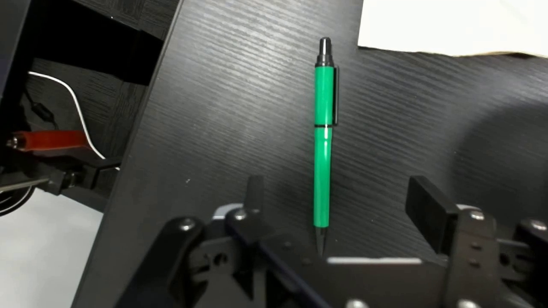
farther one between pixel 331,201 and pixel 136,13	Pixel 136,13.
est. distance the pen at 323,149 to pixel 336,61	57 mm.
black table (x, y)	230,107
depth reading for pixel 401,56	197 mm.
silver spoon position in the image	Not found.
